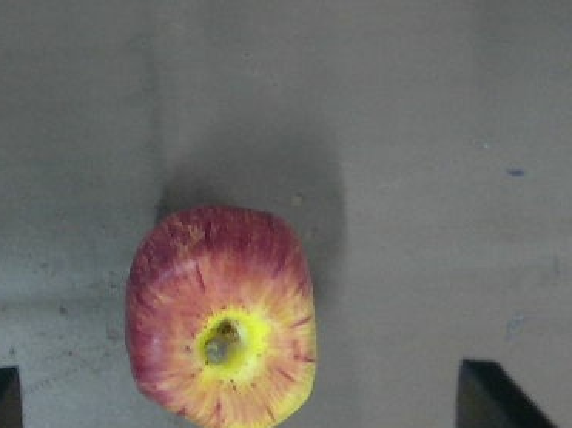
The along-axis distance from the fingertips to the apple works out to 5.6 cm.
